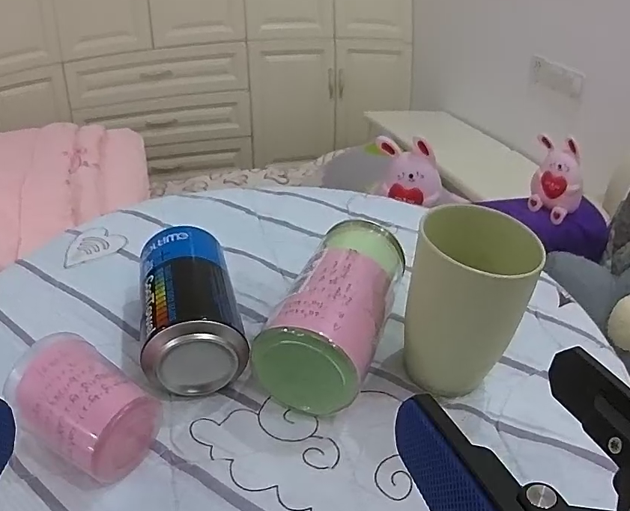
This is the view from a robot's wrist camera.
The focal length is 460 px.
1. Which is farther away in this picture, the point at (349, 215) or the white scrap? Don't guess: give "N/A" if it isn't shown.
N/A
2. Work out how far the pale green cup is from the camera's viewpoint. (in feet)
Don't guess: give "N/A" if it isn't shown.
0.8
